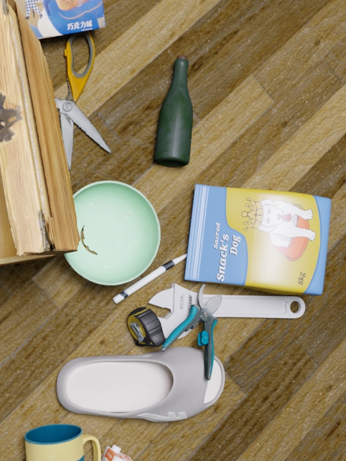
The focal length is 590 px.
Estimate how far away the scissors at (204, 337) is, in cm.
88.4
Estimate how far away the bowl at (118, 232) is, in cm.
87.4
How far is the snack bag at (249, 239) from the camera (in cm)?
92.3
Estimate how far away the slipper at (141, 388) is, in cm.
87.3
